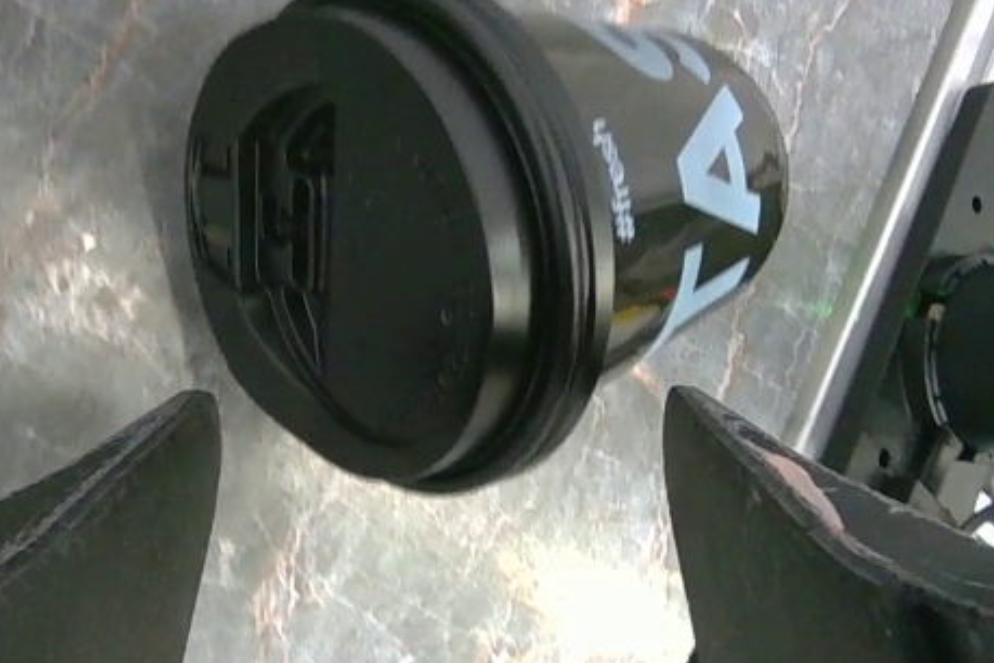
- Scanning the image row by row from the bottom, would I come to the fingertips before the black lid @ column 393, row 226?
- yes
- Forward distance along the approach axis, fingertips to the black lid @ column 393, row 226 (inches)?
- 0.6 in
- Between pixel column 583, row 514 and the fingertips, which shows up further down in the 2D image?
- pixel column 583, row 514
